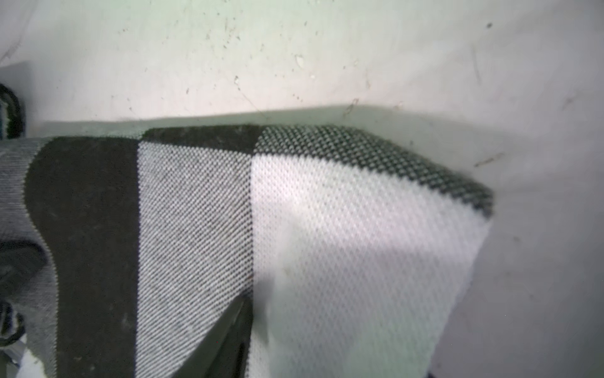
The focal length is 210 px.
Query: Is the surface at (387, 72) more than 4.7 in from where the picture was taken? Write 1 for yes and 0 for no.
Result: 0
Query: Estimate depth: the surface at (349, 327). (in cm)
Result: 7.1 cm
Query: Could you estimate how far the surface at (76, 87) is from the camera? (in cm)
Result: 16.6 cm
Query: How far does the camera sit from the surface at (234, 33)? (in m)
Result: 0.114 m
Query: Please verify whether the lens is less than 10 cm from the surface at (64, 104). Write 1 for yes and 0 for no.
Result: 0
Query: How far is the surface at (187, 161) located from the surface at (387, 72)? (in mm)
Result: 97 mm
